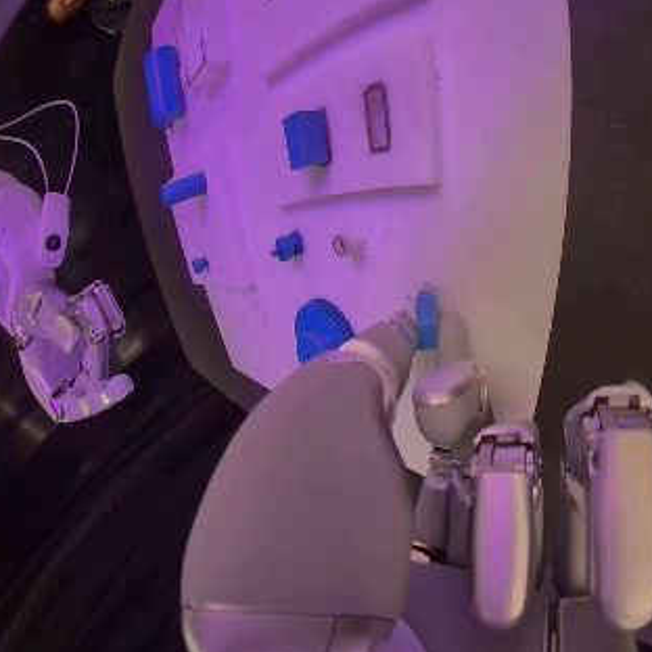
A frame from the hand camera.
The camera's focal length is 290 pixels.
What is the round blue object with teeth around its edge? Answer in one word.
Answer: Gear
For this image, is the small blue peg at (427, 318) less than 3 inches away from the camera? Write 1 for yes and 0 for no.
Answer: 0
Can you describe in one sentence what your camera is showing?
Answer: My robotic hand is reaching over a pale board with several blue parts on it, under purple light, while another robotic hand is visible off to the left.
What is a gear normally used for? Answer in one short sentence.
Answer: It is used to pass turning motion from one part of a machine to another.
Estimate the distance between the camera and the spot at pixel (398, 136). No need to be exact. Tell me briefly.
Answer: Estimated at 5 inches.
